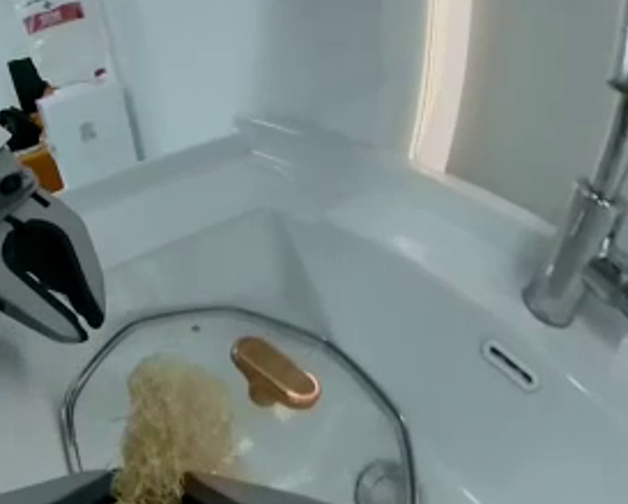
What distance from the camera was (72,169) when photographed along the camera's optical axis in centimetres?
102.3

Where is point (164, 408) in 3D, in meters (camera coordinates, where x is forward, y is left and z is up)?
(0.097, 0.045, -0.051)

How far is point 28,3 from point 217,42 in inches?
29.78

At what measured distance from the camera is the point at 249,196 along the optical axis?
0.46m

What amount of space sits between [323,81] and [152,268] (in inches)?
13.23

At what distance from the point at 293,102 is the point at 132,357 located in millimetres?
433

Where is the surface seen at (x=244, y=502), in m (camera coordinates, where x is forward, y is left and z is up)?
(0.074, 0.012, -0.062)

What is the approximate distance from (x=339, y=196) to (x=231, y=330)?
0.687 ft

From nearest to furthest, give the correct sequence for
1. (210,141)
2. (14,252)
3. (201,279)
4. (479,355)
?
1. (14,252)
2. (479,355)
3. (201,279)
4. (210,141)

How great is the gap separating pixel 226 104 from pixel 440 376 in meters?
0.59

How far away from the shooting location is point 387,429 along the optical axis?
13.68 inches

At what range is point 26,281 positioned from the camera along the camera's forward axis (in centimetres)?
17.1

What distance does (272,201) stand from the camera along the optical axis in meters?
0.45

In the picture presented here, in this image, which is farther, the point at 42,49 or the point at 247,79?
the point at 42,49

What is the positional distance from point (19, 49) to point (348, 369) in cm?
359.4

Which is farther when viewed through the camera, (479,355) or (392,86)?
(392,86)

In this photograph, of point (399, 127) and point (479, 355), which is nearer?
point (479, 355)

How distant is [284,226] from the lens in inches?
17.12

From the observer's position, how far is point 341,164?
0.48 metres

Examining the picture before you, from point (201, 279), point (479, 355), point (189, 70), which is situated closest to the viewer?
point (479, 355)

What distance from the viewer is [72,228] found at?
0.21 meters

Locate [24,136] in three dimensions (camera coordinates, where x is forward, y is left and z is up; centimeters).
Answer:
(184.1, 192.8, 92.1)

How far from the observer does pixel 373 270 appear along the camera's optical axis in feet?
1.20
